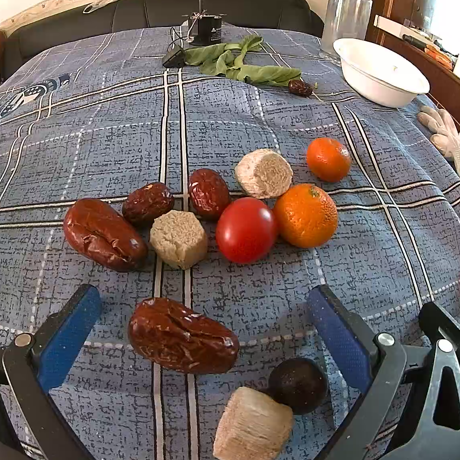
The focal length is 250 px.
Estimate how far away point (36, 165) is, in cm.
16.9
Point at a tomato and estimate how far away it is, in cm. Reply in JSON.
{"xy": [246, 226], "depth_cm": 11.0}
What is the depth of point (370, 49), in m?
0.250
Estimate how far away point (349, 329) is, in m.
0.068
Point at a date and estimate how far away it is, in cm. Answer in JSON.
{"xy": [166, 332], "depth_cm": 8.1}
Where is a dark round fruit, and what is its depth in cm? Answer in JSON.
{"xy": [297, 385], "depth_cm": 7.3}
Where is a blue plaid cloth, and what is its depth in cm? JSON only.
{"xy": [93, 118], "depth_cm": 19.9}
